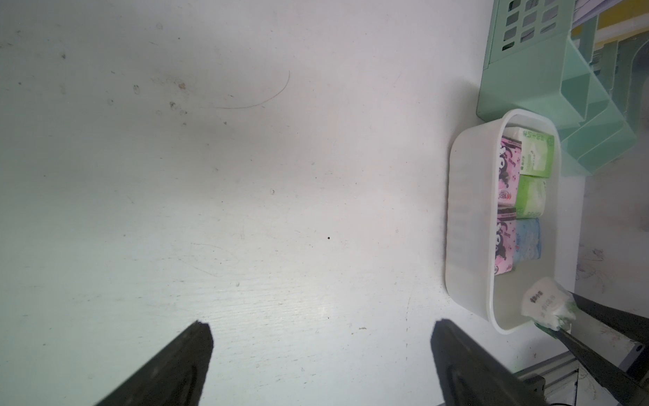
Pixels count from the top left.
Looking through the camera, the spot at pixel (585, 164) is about 44.5 centimetres away.
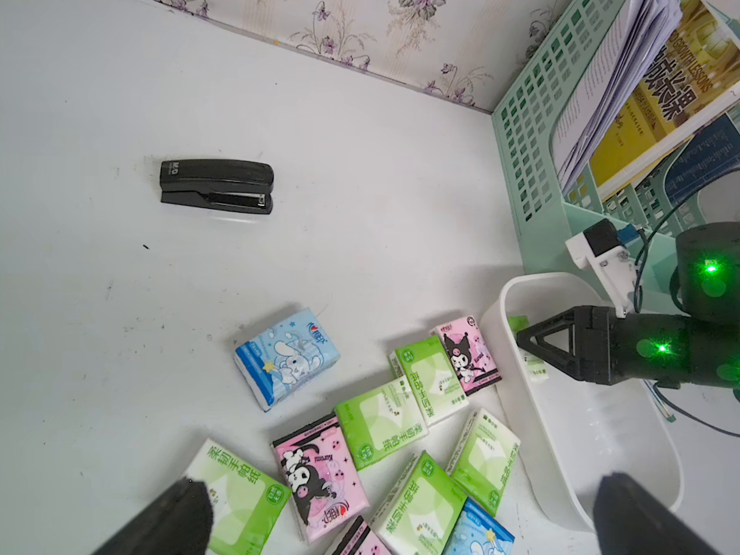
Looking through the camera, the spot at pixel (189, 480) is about 9.5 centimetres away.
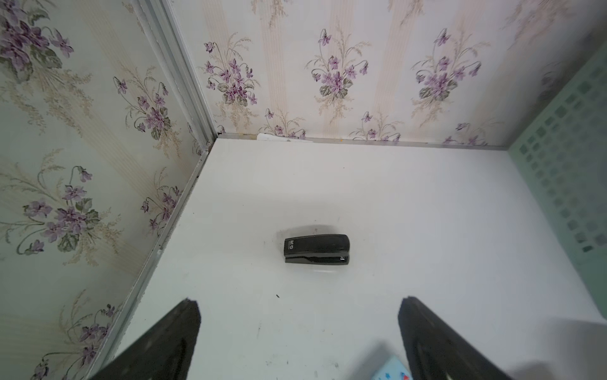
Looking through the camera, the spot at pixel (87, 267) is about 30.5 centimetres away.
